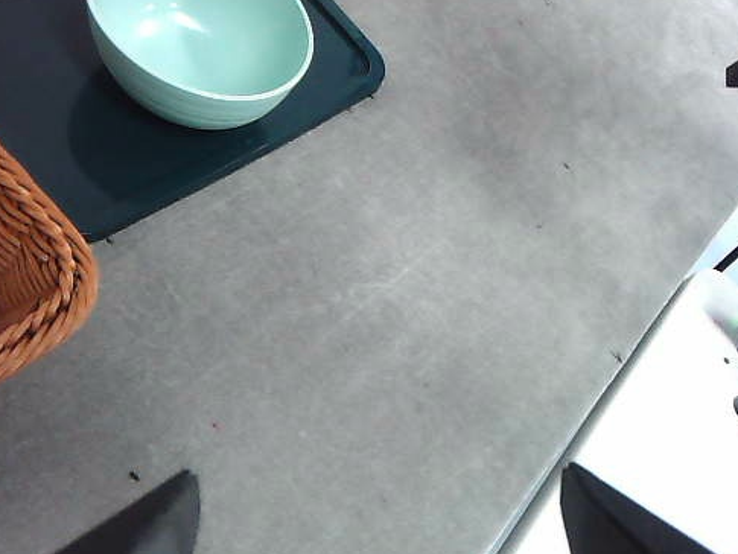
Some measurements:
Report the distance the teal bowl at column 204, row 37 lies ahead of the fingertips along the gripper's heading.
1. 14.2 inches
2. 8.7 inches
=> 1
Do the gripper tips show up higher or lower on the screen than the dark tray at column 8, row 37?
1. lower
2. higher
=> 1
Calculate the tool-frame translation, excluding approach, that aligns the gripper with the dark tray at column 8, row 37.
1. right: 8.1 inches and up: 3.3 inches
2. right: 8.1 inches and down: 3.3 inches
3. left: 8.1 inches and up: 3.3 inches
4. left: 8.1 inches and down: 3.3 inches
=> 3
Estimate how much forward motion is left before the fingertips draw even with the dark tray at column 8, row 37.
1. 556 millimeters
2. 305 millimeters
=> 2
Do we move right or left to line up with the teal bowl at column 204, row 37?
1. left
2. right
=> 1
